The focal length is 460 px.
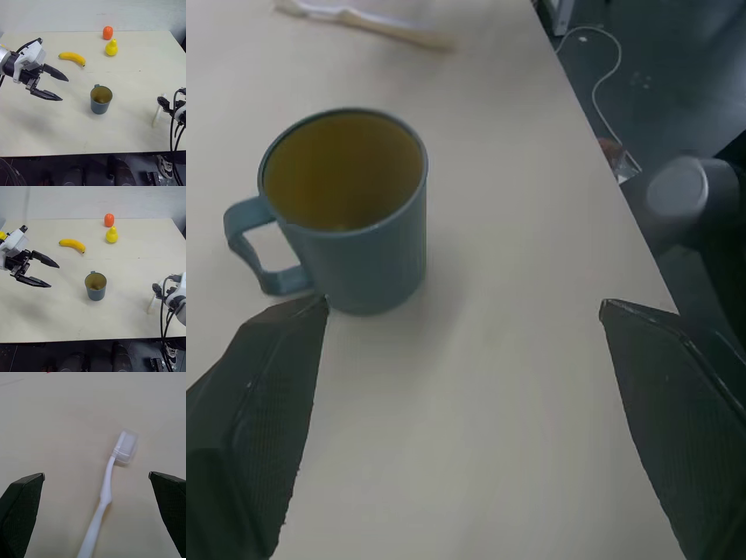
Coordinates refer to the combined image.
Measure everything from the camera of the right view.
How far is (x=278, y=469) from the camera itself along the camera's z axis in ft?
0.23

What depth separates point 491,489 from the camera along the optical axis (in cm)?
22.5

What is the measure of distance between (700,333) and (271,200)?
18.9cm

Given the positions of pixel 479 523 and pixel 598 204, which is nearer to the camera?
pixel 479 523

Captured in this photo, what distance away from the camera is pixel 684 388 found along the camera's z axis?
0.07 meters

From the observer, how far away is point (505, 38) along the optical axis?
41.5 cm

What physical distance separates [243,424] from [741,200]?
1.695 feet

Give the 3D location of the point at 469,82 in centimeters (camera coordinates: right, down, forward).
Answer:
(0.3, -16.7, 38.8)

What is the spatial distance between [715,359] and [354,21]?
1.532 ft

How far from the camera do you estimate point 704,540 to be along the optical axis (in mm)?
69

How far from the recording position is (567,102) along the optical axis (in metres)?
0.38

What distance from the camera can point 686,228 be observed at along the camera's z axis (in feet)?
1.55

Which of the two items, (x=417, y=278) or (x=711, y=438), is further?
(x=417, y=278)

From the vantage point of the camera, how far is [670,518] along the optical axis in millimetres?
76

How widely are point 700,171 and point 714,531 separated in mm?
446

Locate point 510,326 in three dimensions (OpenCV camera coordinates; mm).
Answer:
(26, 28, 270)

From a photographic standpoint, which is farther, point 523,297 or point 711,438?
point 523,297

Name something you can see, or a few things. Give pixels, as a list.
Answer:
- mug (341, 209)
